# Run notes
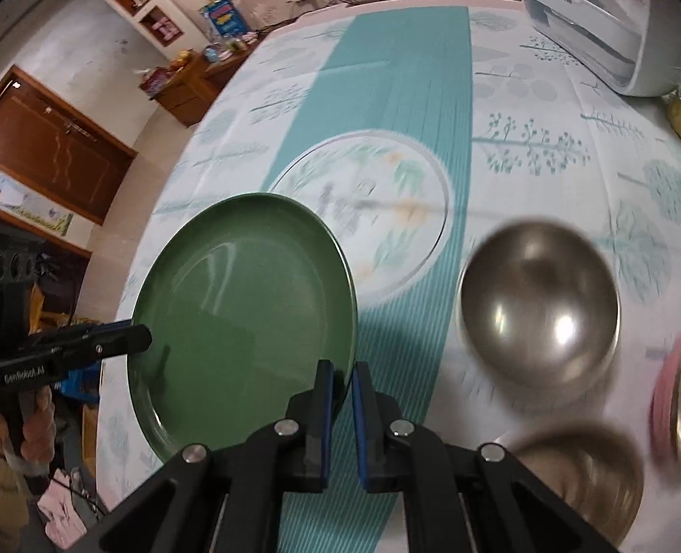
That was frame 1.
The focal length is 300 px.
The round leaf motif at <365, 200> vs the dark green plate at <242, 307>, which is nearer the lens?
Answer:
the dark green plate
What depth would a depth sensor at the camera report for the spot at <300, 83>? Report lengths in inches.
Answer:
15.4 inches
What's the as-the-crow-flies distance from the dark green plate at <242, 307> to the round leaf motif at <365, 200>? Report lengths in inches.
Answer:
6.4 inches
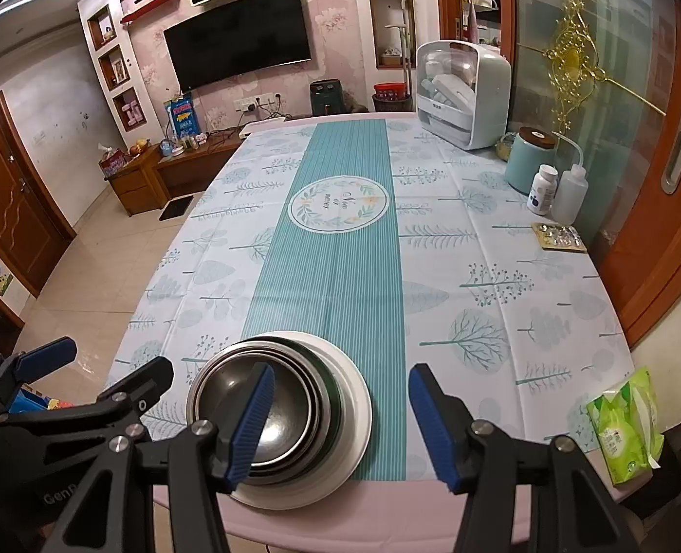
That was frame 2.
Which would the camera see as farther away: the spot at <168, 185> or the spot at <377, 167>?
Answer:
the spot at <168, 185>
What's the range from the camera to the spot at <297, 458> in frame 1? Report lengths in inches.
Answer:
2.7 inches
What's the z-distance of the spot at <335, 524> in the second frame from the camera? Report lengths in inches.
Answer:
9.2 inches
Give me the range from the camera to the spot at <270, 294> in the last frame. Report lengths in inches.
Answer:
17.9 inches
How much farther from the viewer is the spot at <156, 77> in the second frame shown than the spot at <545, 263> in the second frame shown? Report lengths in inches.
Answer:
51.1 inches
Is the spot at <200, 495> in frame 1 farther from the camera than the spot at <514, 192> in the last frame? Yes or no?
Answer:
no
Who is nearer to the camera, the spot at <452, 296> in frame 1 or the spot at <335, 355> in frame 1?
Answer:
the spot at <335, 355> in frame 1
